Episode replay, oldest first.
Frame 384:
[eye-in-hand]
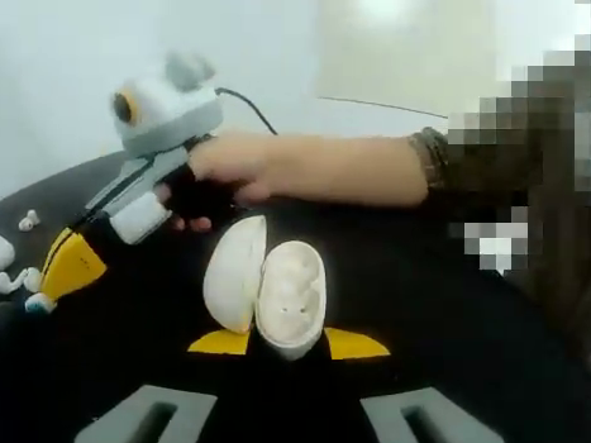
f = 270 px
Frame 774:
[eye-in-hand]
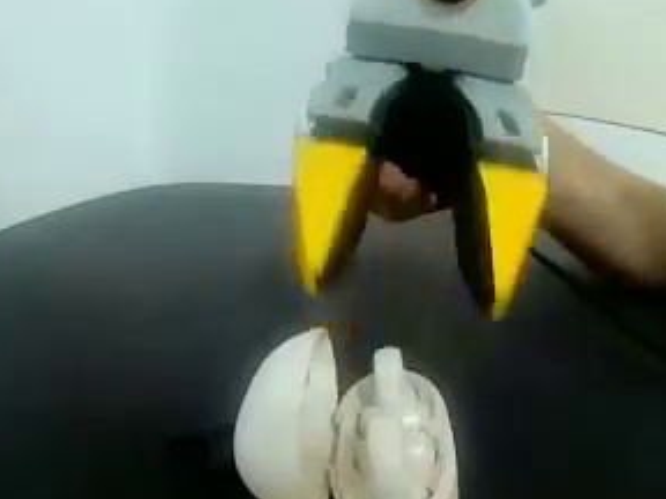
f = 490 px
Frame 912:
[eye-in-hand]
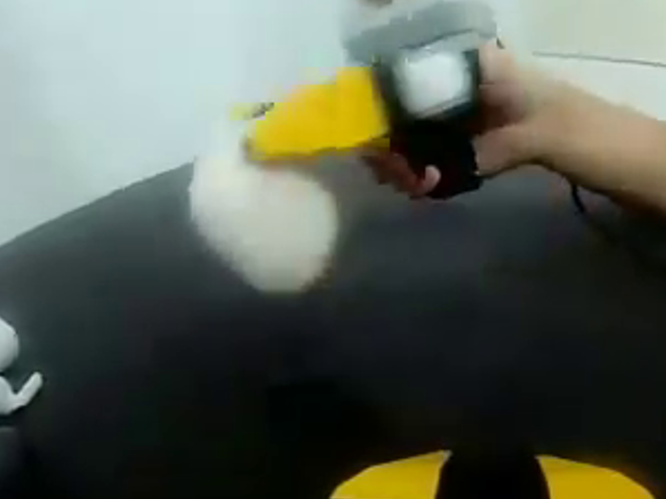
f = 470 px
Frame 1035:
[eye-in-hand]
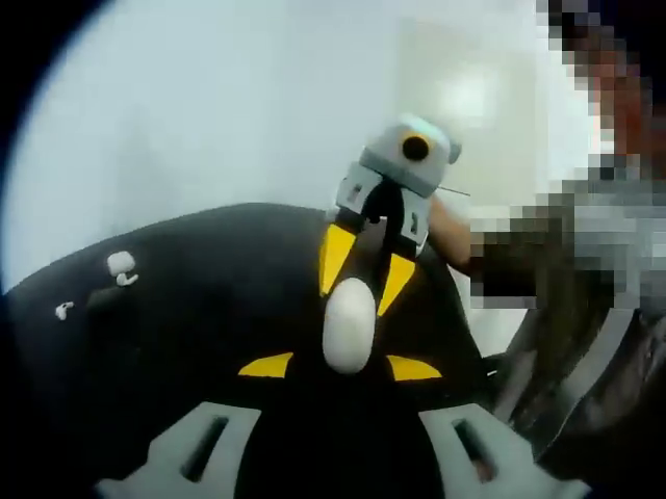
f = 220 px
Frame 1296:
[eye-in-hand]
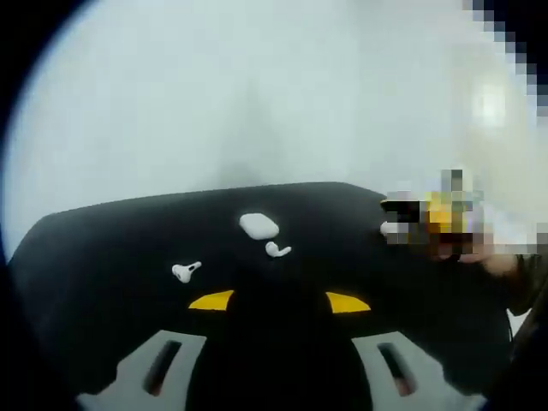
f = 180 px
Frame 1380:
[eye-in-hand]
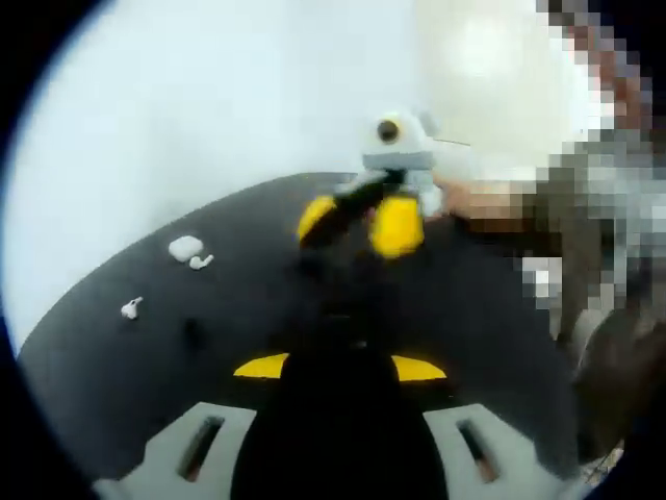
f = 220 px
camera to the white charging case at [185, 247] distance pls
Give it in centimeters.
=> 24.8 centimeters.
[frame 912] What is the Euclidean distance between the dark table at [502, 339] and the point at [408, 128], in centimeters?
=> 11.4 centimeters.
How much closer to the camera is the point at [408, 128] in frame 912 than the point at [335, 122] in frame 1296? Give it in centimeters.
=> 43.3 centimeters.
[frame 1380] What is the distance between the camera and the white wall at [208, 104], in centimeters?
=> 41.7 centimeters.
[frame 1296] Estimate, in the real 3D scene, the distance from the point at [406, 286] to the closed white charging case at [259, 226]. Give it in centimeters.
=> 20.6 centimeters.
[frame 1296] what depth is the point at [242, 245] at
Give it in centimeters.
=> 22.4 centimeters.
